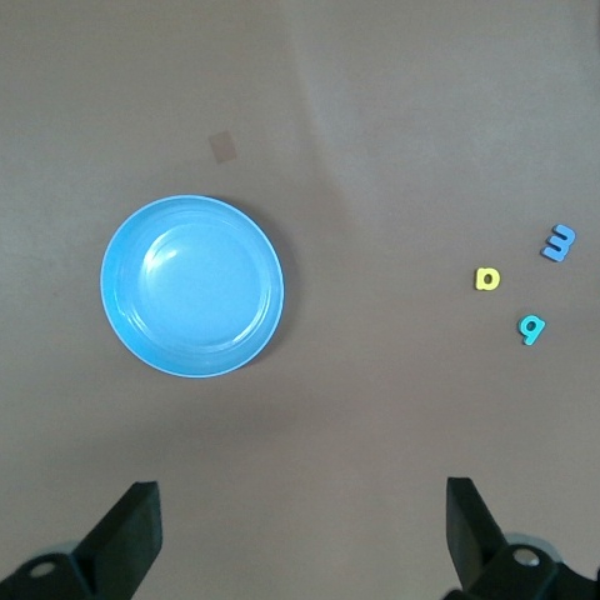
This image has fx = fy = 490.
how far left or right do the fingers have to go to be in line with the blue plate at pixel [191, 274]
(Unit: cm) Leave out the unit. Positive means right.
-15.1
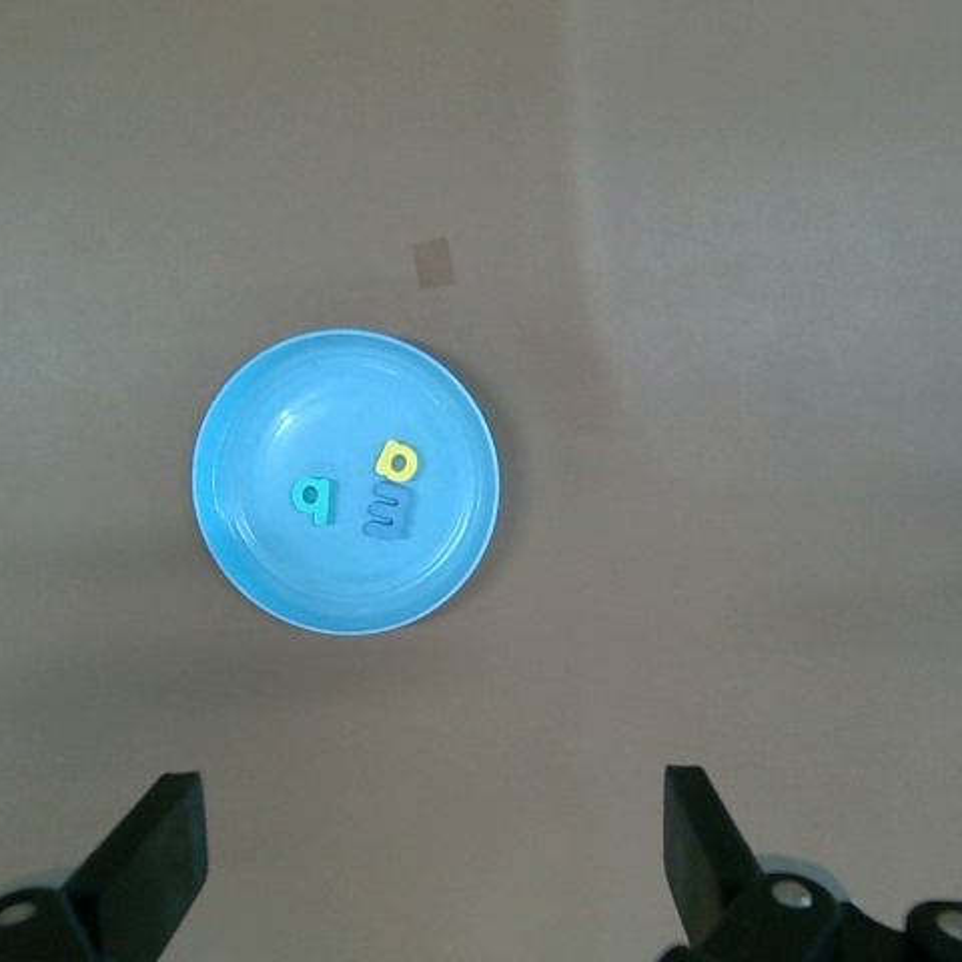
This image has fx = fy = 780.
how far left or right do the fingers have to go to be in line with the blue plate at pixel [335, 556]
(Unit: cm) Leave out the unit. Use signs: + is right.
-9.3
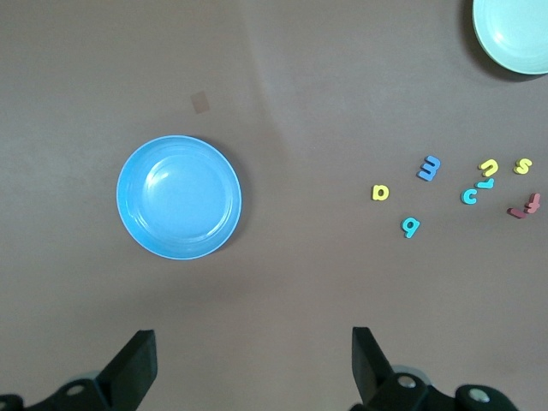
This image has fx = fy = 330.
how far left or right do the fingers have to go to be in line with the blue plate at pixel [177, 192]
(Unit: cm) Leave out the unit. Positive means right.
-15.2
